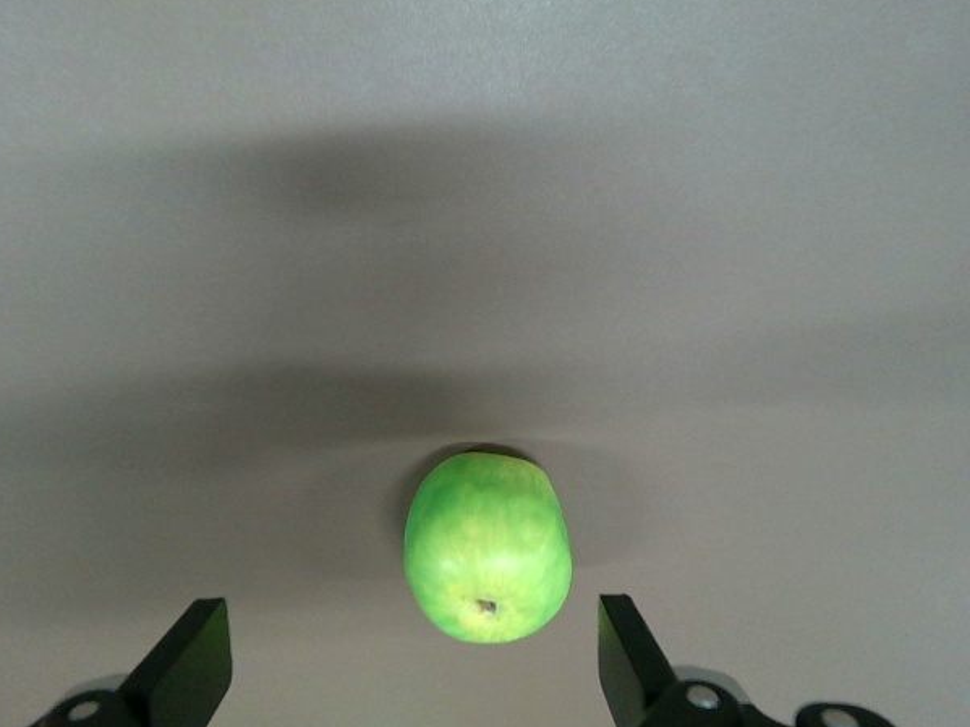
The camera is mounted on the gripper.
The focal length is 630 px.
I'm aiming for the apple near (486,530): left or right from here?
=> Right
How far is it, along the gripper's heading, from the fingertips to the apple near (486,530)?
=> 3.8 in
